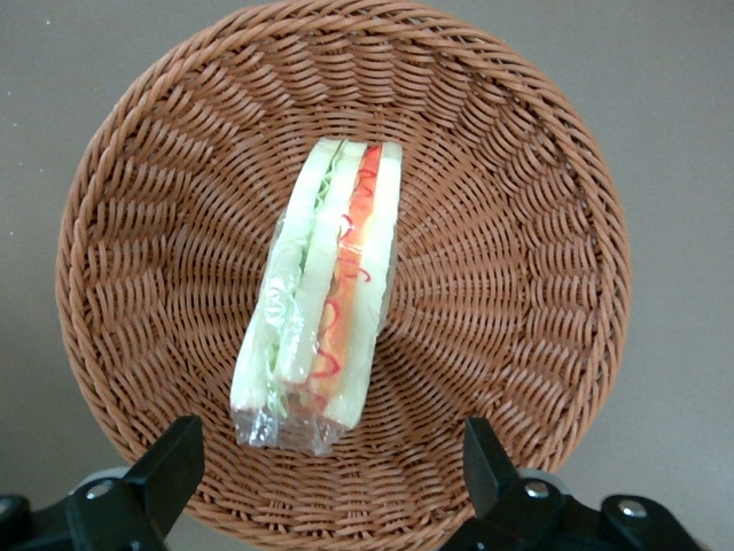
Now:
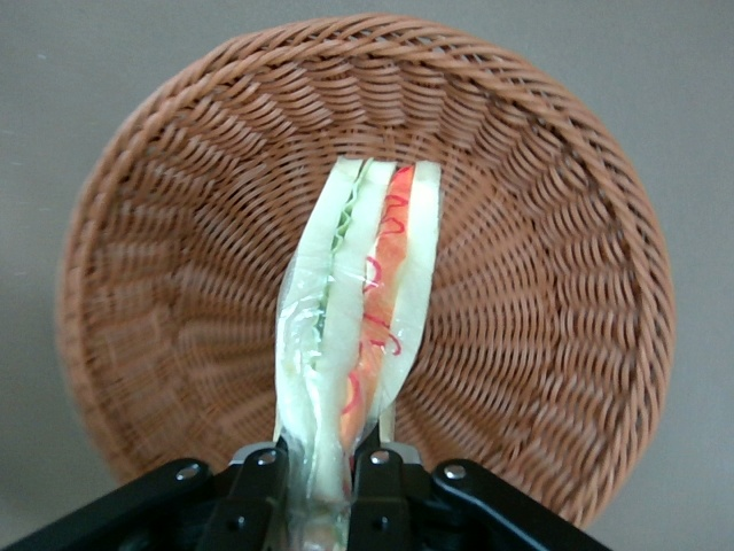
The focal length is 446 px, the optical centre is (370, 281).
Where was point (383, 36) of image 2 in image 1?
[378, 15]
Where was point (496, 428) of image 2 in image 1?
[470, 392]
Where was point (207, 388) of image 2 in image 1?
[194, 350]
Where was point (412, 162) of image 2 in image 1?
[399, 138]
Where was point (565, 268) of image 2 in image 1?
[536, 240]
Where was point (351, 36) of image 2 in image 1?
[350, 13]
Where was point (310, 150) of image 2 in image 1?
[305, 123]
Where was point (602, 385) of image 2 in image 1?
[568, 345]
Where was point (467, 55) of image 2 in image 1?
[452, 37]
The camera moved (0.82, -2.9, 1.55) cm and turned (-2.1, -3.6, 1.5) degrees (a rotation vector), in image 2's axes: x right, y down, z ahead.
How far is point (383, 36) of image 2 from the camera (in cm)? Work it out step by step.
In image 1: (378, 15)
Lens distortion: small
Corrected for the turn = (378, 15) rotated by (2.1, 3.6, -1.5) degrees = (399, -9)
Disparity in y = -9 − 36 = -45 px
Pixels from centre = -9 − 281 = -290 px
Depth = (focal length × move down − pixels from centre × move ahead) / disparity = (446 × (-2.9) − (-290) × 1.55) / (-45) = (-1293.4 − (-449.5)) / (-45) = -843.9 / (-45) = 18.8 cm
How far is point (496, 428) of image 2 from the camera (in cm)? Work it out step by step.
In image 1: (470, 392)
Lens distortion: small
Corrected for the turn = (470, 392) rotated by (2.1, 3.6, -1.5) degrees = (502, 373)
Disparity in y = 373 − 428 = -55 px
Pixels from centre = 373 − 281 = 92 px
Depth = (focal length × move down − pixels from centre × move ahead) / disparity = (446 × (-2.9) − 92 × 1.55) / (-55) = (-1293.4 − 142.6) / (-55) = -1436 / (-55) = 26.1 cm
